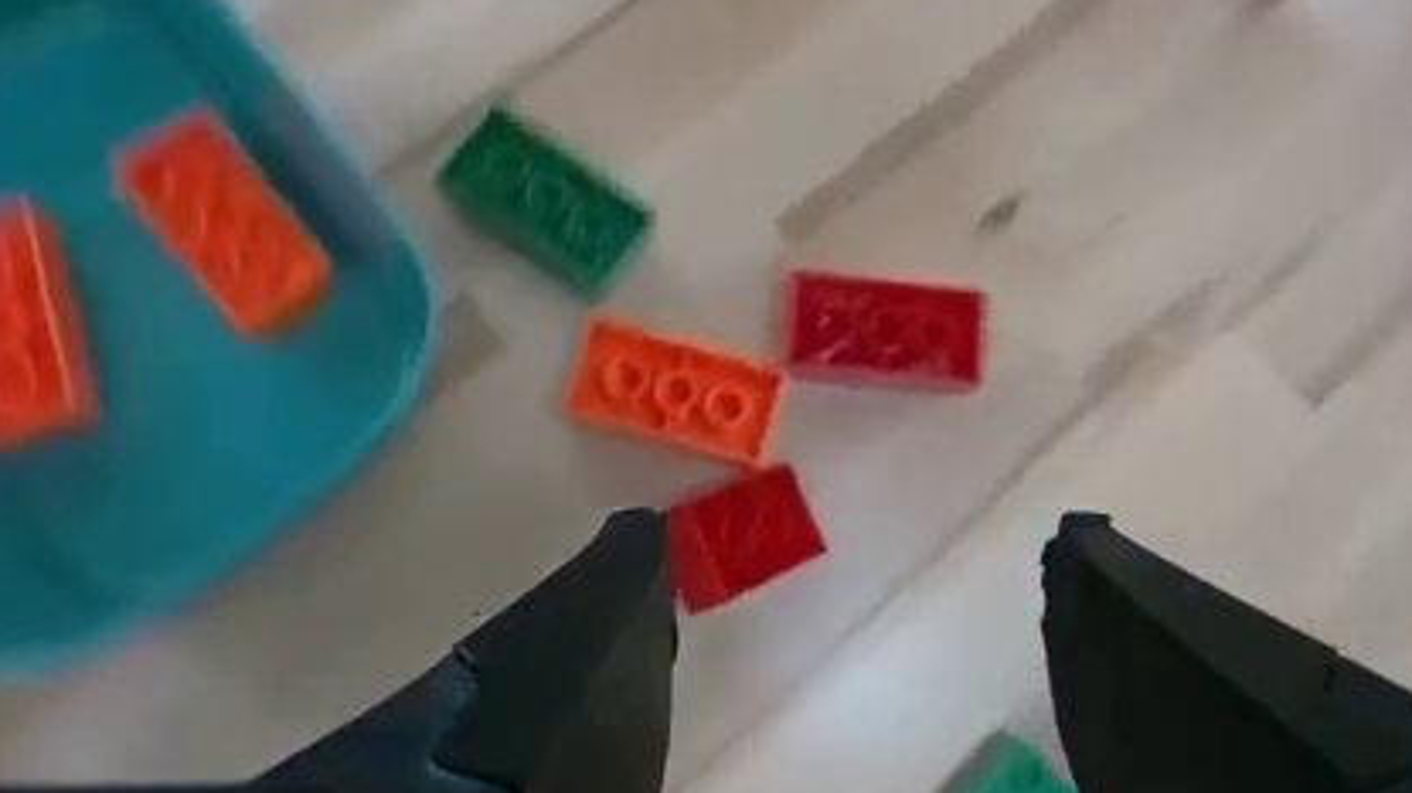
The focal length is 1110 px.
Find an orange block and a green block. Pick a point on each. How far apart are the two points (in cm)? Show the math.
Orange block: at (678, 386), depth ≈ 34.5 cm
Green block: at (542, 202), depth ≈ 35.2 cm
Offset across the image ≈ 7.3 cm
Depth offset = 35.2 − 34.5 = 0.7 cm
Straight-line distance = √(offset across the image² + depth offset²) = √(7.3² + 0.7²) = 7.3 cm
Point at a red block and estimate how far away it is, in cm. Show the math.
Position in the image: (750, 536)
Edge pixels: (716, 486), (759, 586)
Span in pixels = √((759 − 716)² + (586 − 486)²) = 109 px
Actual span ≈ 3.3 cm
Distance from the camera = focal length × actual span ÷ span in pixels = 1110 × 3.3 ÷ 109 = 33.6 cm
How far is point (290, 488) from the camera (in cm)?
33.7
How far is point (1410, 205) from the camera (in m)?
0.419
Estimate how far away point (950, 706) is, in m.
0.357
